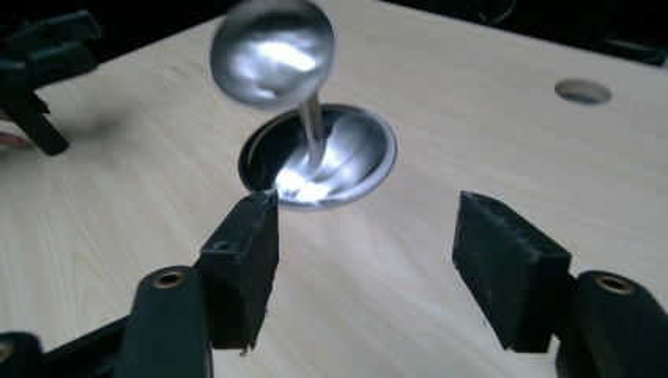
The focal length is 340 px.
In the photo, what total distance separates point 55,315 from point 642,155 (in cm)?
46.1

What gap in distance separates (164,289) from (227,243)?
0.014m

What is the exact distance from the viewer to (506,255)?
0.075 meters

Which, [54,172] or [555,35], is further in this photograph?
[555,35]

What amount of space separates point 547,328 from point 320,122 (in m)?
0.255

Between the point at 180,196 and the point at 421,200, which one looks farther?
the point at 180,196

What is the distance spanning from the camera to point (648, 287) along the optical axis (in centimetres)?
20.5

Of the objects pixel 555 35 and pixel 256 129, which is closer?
pixel 256 129

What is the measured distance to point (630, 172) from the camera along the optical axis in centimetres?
26.4

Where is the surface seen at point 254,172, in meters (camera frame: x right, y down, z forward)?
(-0.071, -0.015, 0.309)

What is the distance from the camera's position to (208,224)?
27.9 cm

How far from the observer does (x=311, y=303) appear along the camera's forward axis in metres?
0.223

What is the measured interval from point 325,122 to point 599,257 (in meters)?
0.247

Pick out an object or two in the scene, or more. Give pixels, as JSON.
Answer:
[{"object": "ladle bowl", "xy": [271, 51]}]

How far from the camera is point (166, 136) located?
370 millimetres

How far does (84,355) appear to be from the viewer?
61 millimetres

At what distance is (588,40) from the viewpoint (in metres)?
1.169

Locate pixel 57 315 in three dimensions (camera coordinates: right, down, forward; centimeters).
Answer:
(-19.4, 8.9, 23.9)
